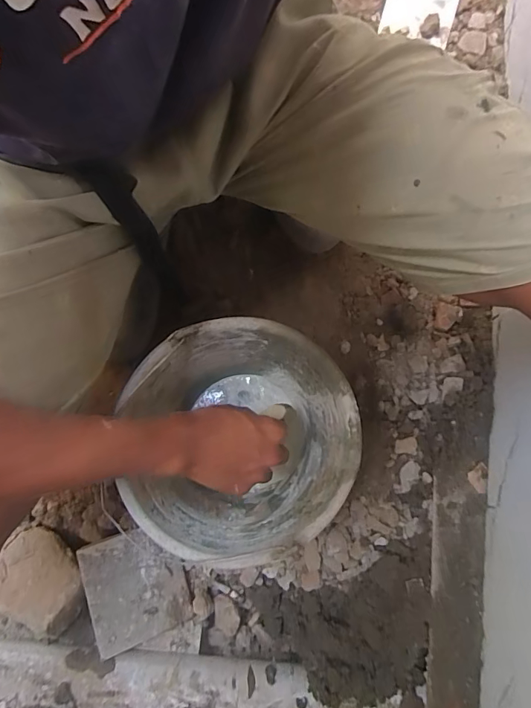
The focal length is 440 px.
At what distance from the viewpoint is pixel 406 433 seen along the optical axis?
60.2cm

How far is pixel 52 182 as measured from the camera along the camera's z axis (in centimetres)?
37.3

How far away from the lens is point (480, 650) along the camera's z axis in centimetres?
52.6

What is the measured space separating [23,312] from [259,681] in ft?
1.67

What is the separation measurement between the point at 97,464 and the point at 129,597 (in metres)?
0.32

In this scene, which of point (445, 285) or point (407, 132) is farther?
point (445, 285)

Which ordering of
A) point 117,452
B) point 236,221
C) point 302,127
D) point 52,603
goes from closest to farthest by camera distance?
point 117,452
point 302,127
point 52,603
point 236,221

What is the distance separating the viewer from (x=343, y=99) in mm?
372

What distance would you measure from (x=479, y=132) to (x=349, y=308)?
1.084 ft

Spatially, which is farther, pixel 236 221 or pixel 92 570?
pixel 236 221

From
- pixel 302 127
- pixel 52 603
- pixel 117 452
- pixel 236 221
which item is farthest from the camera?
pixel 236 221

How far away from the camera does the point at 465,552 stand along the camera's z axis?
0.55 m

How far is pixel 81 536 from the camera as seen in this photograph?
59.8cm

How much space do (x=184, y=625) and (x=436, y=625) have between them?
1.059ft

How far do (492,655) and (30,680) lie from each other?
544 mm

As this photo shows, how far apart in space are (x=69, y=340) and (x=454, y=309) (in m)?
0.51

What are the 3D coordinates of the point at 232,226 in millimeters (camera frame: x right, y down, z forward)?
(-51, -197, 679)

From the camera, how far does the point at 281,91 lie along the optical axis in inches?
15.17

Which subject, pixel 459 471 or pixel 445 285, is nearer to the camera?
pixel 445 285

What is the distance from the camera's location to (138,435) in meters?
0.37

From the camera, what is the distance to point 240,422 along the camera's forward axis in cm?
43.0

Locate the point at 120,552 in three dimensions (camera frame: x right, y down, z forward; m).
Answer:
(-0.186, 0.256, 0.566)

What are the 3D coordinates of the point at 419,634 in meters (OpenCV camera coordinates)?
(0.189, 0.343, 0.538)
